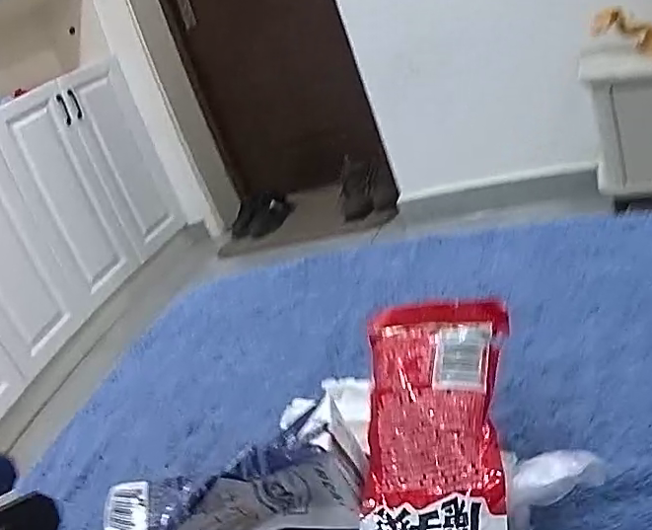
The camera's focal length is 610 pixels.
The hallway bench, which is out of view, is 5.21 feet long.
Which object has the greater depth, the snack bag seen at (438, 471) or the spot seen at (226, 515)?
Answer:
The spot seen at (226, 515) is farther.
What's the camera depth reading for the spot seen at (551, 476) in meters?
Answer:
Roughly 0.20 m.
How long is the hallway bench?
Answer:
The hallway bench is 5.21 feet long.
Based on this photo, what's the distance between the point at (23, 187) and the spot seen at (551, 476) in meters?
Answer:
Around 2.13 m, point to point.
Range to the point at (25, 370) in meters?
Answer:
The point at (25, 370) sits about 1.84 m away.
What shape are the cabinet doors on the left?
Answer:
Rectangular
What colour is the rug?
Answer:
Blue
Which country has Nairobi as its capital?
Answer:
Kenya
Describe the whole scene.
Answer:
A room with a fluffy rug on the floor and some crumpled packaging in the foreground. Behind it are a door with shoes in front of it, a row of cabinets on the left and a piece of furniture on the right.
